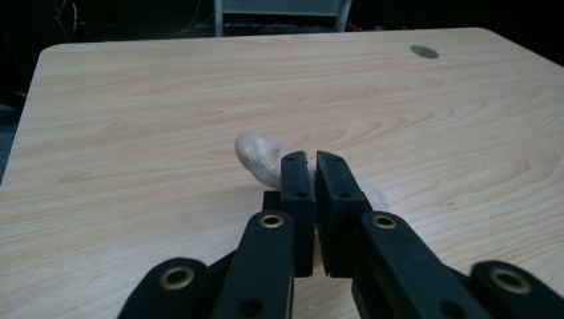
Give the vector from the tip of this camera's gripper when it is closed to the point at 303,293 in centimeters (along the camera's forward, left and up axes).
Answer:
(7.4, -0.5, -8.0)

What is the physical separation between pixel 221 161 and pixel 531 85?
0.50 meters

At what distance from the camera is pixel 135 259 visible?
0.616ft

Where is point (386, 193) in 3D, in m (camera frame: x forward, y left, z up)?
(0.256, -0.092, -0.030)

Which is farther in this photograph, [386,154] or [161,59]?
[161,59]

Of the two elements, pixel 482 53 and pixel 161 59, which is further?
pixel 482 53

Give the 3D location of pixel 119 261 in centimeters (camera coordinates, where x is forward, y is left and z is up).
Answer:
(18.6, 10.6, -6.6)

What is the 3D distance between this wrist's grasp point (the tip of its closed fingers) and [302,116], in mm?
213

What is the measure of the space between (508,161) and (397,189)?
151 millimetres

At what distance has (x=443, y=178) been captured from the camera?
0.28 meters

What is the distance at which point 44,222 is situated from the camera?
0.645ft

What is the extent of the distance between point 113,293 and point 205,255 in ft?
0.19

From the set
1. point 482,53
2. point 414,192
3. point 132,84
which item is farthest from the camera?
point 482,53

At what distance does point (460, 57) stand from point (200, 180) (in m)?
0.49

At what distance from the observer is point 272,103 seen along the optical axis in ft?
1.08

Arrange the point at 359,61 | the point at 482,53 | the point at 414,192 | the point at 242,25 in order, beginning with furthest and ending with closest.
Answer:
the point at 242,25, the point at 482,53, the point at 359,61, the point at 414,192

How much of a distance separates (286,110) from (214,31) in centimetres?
149.4

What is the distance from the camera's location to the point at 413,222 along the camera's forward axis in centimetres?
23.8

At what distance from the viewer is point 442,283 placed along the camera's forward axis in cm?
5.1

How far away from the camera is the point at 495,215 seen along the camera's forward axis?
0.25 meters

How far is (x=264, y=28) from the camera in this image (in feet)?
5.91

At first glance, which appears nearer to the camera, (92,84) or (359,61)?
(92,84)

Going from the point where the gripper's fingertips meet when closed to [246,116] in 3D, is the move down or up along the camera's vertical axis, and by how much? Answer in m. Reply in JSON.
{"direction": "up", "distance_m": 0.054}

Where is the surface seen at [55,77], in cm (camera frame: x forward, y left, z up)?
(30.9, 24.5, 8.9)

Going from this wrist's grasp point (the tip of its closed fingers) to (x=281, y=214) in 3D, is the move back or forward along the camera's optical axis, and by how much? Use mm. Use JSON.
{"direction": "back", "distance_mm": 40}

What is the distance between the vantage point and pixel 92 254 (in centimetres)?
18.6

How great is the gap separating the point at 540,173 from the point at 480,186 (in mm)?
85
